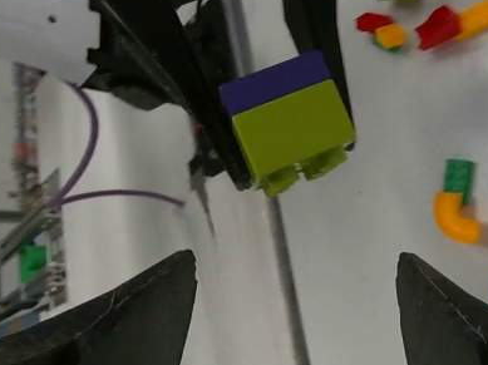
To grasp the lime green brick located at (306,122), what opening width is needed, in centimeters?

1.9 cm.

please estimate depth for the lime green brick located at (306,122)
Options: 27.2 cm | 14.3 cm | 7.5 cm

14.3 cm

